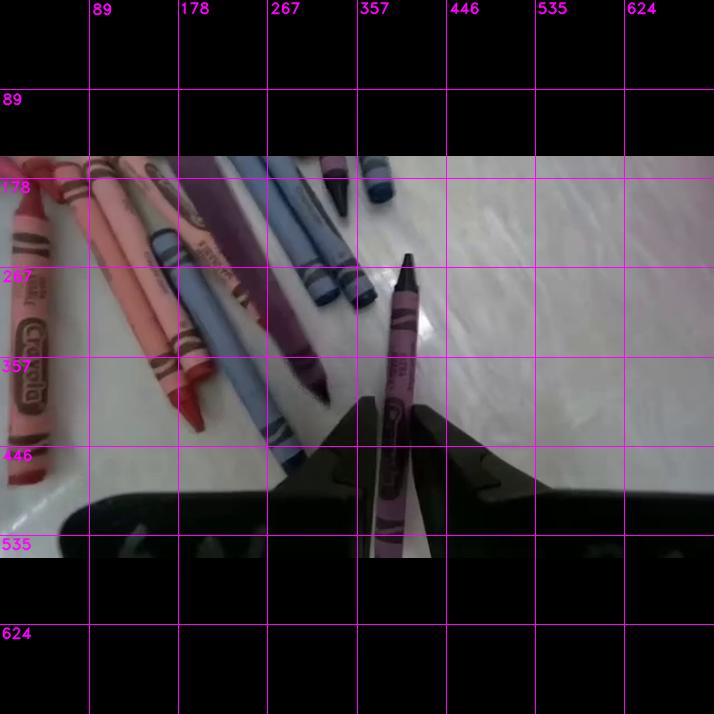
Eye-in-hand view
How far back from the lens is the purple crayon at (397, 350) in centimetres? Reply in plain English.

The picture puts the purple crayon at (397, 350) at a depth of 10.3 centimeters.

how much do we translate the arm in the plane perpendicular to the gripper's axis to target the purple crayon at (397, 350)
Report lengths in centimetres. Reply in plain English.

Aligning the claw with the purple crayon at (397, 350) in the end effector's frame takes 0.0 centimeters right and 2.1 centimeters up.

